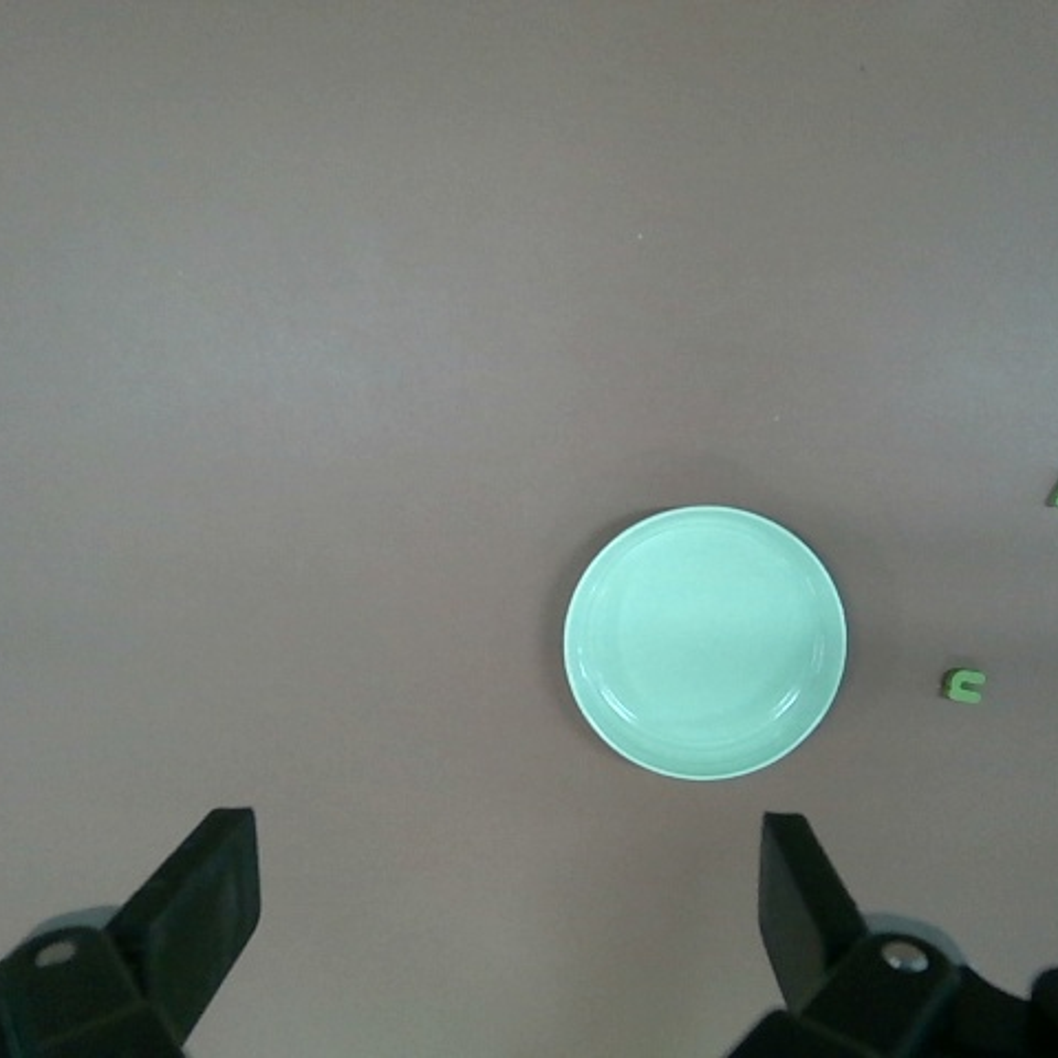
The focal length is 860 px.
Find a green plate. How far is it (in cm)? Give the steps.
Pixel: (704, 622)
Edges: (565, 643), (845, 643)
Size in the image = 845 - 565 = 280 px
Real size ≈ 19.8 cm
Depth = focal length × real size / size in the image = 860 × 19.8 / 280 = 60.8 cm
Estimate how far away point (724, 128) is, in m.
0.587
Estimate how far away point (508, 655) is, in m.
0.637
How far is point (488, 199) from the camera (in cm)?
59.6
